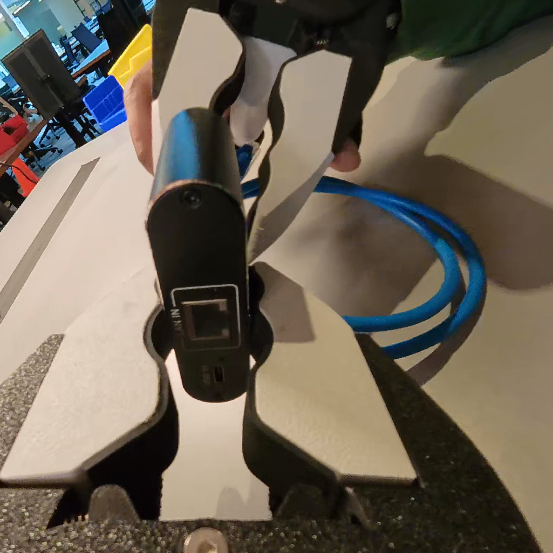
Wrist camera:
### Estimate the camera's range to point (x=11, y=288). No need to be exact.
0.40m.

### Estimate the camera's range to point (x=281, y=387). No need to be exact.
0.08m.

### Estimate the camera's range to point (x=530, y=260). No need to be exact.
0.19m.

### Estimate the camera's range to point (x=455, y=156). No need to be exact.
0.26m.

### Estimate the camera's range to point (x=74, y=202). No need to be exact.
0.51m.

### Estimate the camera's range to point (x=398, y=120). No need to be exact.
0.31m.

